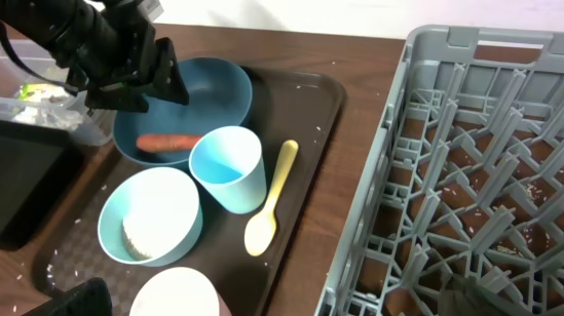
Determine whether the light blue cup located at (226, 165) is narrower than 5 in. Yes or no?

yes

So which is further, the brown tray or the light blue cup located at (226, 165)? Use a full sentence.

Between the brown tray and the light blue cup located at (226, 165), the object deeper in the scene is the brown tray.

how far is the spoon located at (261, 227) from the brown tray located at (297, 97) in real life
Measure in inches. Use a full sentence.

The distance from the brown tray located at (297, 97) to the spoon located at (261, 227) is 8.4 in.

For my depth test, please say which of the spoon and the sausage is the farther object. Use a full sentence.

Between the spoon and the sausage, the greater distance from the camera belongs to the sausage.

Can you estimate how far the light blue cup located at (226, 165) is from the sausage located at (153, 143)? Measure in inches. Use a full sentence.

The Euclidean distance from the sausage located at (153, 143) to the light blue cup located at (226, 165) measures 5.1 in.

